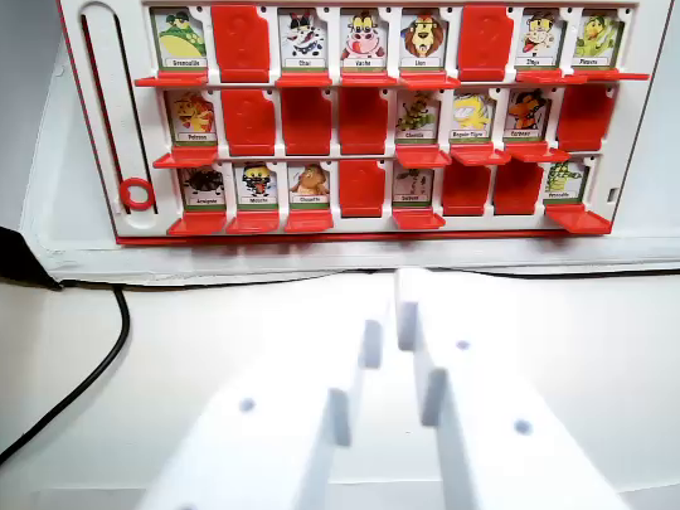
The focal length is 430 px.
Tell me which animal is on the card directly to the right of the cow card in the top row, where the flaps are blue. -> It is a lion, but the flaps are red, not blue.
For the log: distance between the game board seen at (368, 105) and the point seen at (595, 343)? -> 20.4 cm
The point at (136, 44) is how far from the camera? -> 22.1 cm
Can you estimate how far the point at (547, 351) is from the point at (248, 86)? -> 23.7 cm
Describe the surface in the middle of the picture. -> It is a plain white surface.
What's the distance from my viewpoint to the point seen at (595, 343)? -> 27.6 cm
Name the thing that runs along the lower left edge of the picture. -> It is a black cable.
